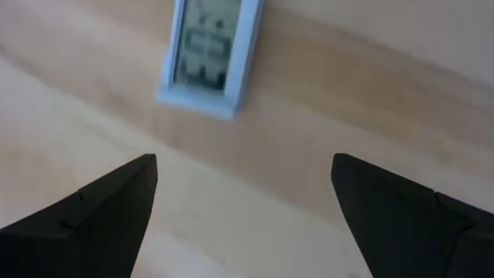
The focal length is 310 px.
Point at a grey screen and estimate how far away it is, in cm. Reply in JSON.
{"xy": [211, 38], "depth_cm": 11.2}
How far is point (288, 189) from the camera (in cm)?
12.8
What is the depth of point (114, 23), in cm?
13.3
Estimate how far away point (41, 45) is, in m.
0.14
